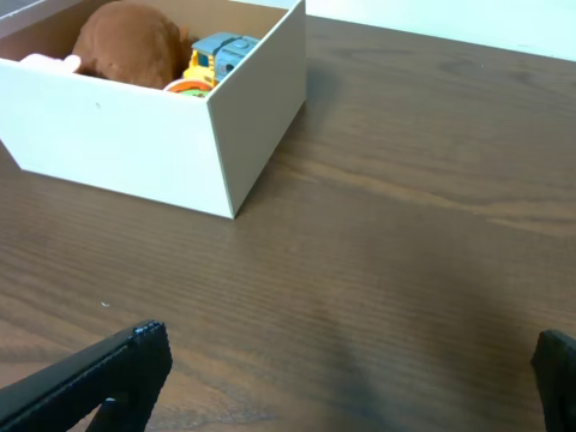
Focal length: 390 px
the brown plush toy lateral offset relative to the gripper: left by 18.3 cm
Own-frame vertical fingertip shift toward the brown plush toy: up
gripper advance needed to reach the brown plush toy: 27.8 cm
